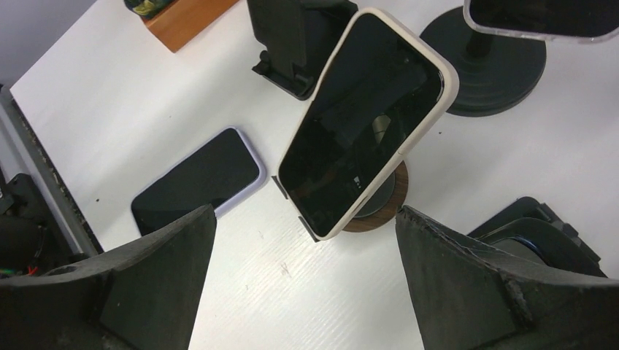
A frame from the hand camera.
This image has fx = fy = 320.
Camera distance of the point at x=458, y=193 (meters)? Format: JSON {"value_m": 0.269}
Need depth of the point at x=510, y=185 from the camera. Give it in meters. Format: JSON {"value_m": 0.260}
Tell me if the point at x=89, y=309 is nearer to the camera than 0.09 meters. Format: JSON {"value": true}
Kindly provide the distance between the point at x=458, y=193 and the point at x=89, y=321. Give it in meters. Format: JSON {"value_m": 0.269}
Tell me if the point at x=89, y=321 is farther away than the point at x=424, y=23. Format: JSON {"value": false}
Of the point at x=425, y=82 and the point at x=103, y=283, which is a longer way from the camera? Format: JSON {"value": "point at x=425, y=82"}
